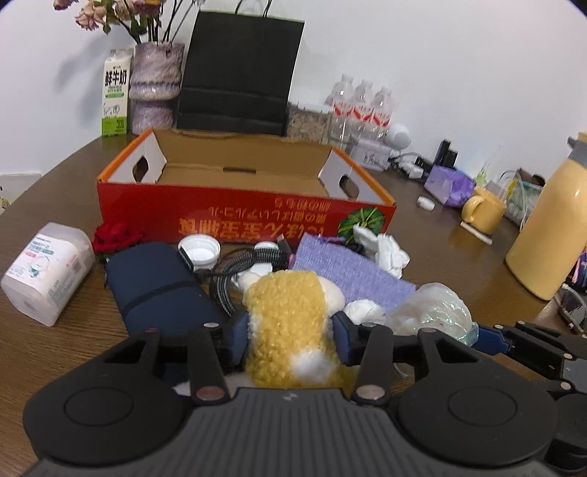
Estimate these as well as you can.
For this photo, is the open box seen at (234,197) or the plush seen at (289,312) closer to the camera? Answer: The plush
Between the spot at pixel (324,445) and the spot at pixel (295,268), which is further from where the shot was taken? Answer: The spot at pixel (295,268)
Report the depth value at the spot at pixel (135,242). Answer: About 22.7 centimeters
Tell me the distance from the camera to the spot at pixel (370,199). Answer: About 36.6 centimeters
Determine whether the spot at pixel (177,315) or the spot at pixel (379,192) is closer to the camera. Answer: The spot at pixel (177,315)
